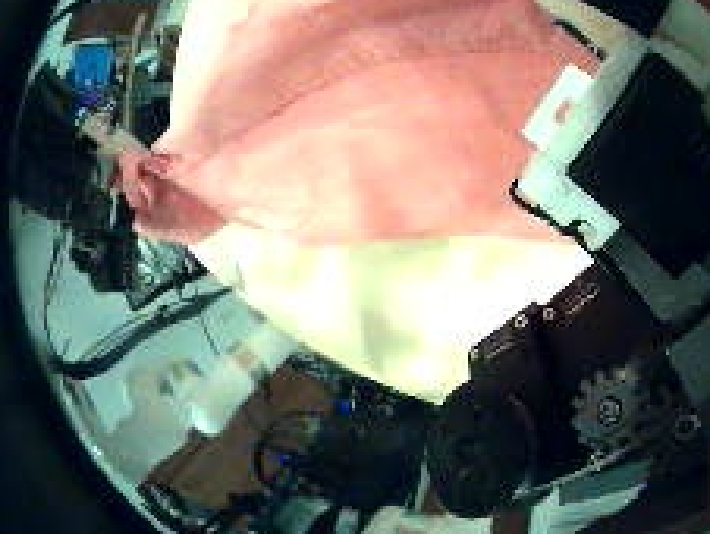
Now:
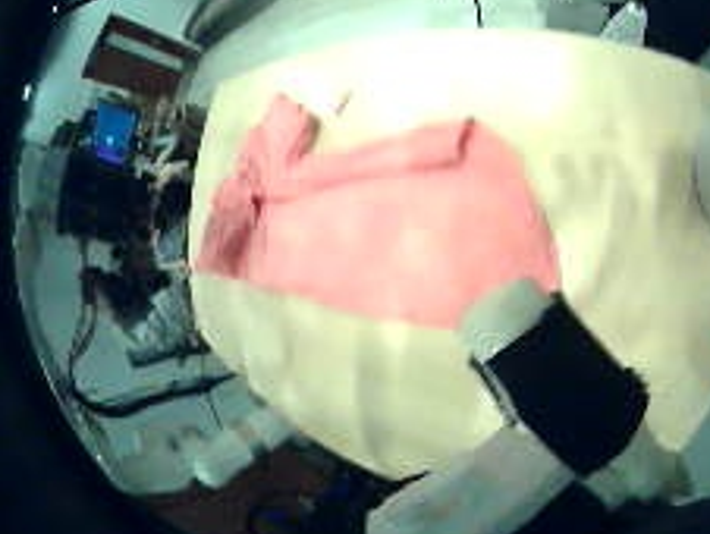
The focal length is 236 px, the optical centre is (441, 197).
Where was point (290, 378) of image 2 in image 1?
[291, 283]
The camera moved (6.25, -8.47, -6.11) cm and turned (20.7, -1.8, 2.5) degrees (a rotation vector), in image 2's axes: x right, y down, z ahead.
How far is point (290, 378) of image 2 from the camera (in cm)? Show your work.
Same point in image 1: (291, 283)
Lens distortion: too large to triangulate
Depth ~ 32.3 cm
